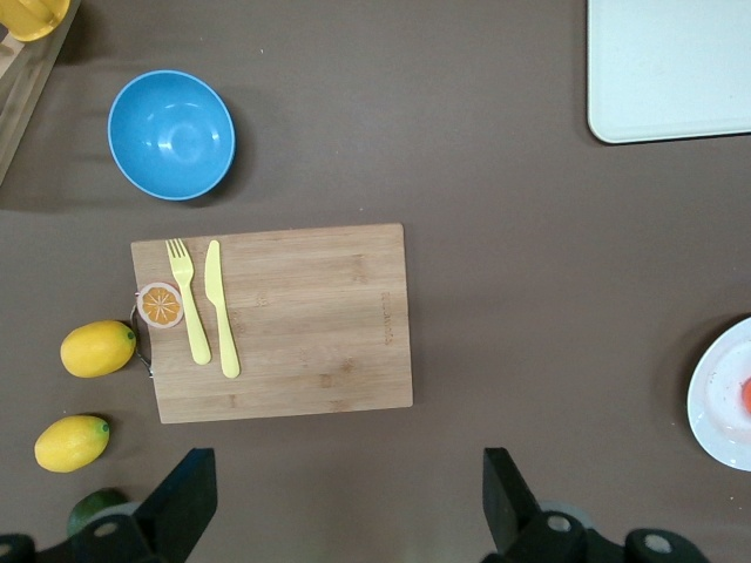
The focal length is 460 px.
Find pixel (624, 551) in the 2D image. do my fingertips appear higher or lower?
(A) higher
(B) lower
A
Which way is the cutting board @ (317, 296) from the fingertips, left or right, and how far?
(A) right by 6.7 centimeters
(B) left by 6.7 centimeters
B
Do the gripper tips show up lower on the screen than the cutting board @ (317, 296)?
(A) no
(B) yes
B
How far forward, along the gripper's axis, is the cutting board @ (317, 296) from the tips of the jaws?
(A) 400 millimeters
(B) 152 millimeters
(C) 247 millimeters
A
